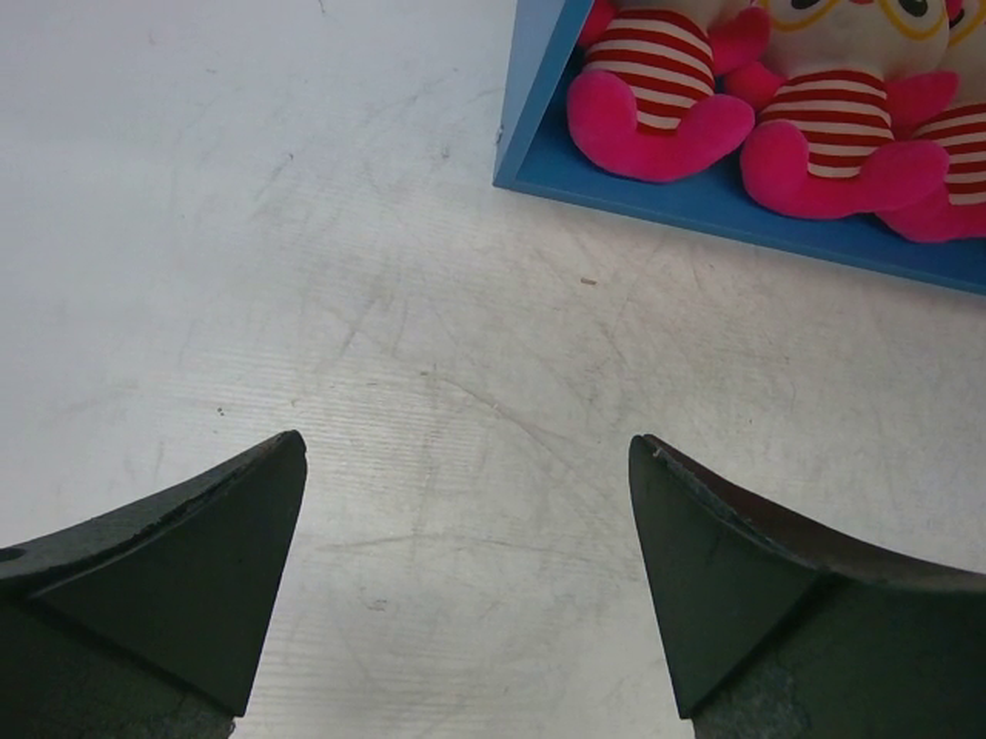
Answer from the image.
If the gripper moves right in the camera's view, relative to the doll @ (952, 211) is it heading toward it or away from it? Toward it
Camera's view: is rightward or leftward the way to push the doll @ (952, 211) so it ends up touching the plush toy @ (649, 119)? Leftward
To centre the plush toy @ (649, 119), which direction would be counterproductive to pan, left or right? Left
